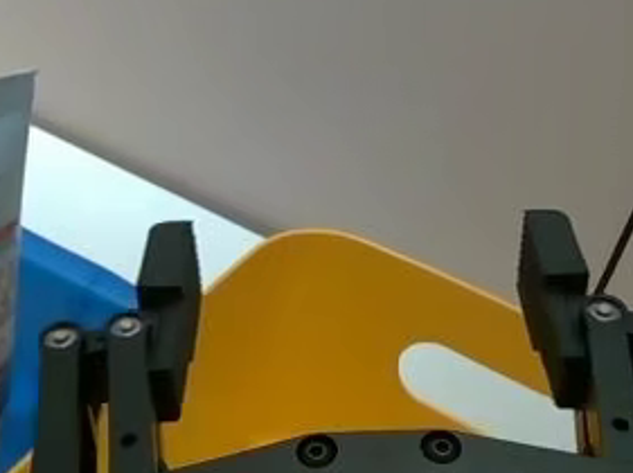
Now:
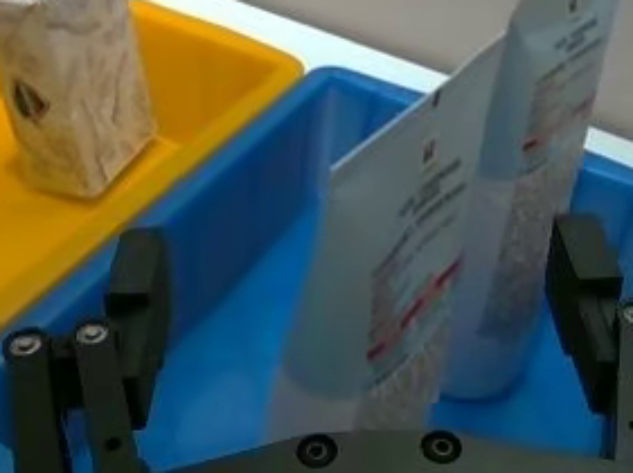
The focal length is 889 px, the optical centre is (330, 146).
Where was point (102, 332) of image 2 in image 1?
on the gripper
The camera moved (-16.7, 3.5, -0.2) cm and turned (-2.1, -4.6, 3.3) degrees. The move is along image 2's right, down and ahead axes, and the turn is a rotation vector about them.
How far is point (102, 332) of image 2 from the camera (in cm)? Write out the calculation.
Match in image 1: it moves with the camera, so can't triangulate
Estimated depth: about 15.5 cm
